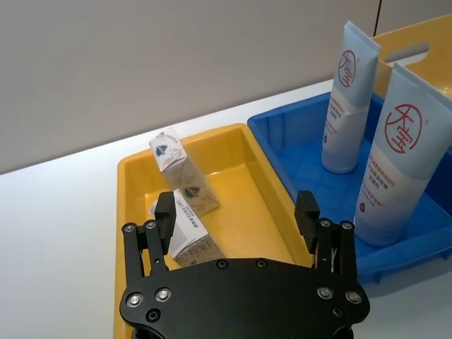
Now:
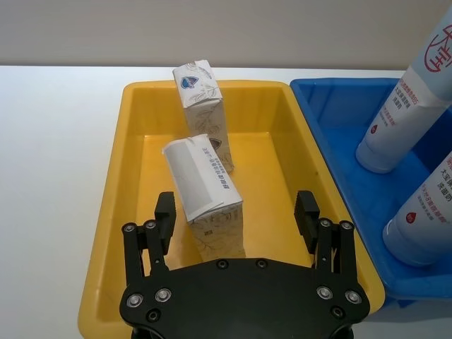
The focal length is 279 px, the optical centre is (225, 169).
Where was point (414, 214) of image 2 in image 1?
[363, 204]
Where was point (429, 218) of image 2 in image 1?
[372, 205]
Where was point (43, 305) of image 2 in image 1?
out of view
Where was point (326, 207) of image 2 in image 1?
[287, 218]
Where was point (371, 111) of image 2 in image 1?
[325, 121]
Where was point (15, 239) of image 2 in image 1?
[61, 305]
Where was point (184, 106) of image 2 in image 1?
[161, 170]
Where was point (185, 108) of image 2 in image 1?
[161, 171]
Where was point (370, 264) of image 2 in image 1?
hidden
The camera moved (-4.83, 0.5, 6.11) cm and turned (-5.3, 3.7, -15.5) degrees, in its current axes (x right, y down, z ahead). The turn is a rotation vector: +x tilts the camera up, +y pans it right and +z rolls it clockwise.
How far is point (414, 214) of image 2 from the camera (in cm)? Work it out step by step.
In image 1: (363, 204)
Lens distortion: small
Corrected for the turn = (363, 204) rotated by (5.3, -3.7, 15.5) degrees = (330, 209)
Disparity in x = 330 - 414 = -84 px
Pixels from centre = 330 - 225 = 105 px
Depth = (focal length × move right - pixels from centre × move ahead) / disparity = (279 × (-4.83) - 105 × 6.11) / (-84) = (-1347.57 - 641.55) / (-84) = -1989.12 / (-84) = 23.7 cm
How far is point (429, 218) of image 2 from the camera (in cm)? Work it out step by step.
In image 1: (372, 205)
Lens distortion: small
Corrected for the turn = (372, 205) rotated by (5.3, -3.7, 15.5) degrees = (337, 213)
Disparity in x = 337 - 429 = -92 px
Pixels from centre = 337 - 225 = 112 px
Depth = (focal length × move right - pixels from centre × move ahead) / disparity = (279 × (-4.83) - 112 × 6.11) / (-92) = (-1347.57 - 684.32) / (-92) = -2031.89 / (-92) = 22.1 cm
